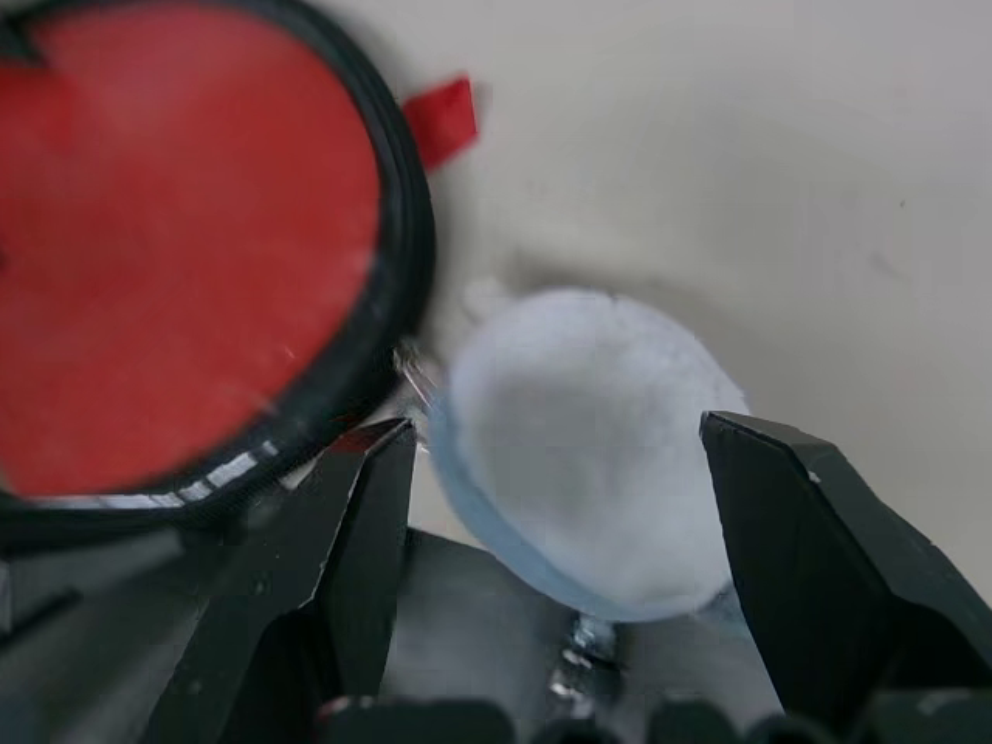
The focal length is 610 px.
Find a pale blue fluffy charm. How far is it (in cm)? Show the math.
Position in the image: (582, 458)
Edge pixels: (566, 605), (601, 292)
Size in the image = sqrt((601 - 566)^2 + (605 - 292)^2) = 315 px
True size ≈ 6.9 cm
Distance from the camera = focal length * true size / size in the image = 610 * 6.9 / 315 = 13.4 cm
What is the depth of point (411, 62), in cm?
21.3
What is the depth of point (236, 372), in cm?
18.6
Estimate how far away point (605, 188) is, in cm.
20.1
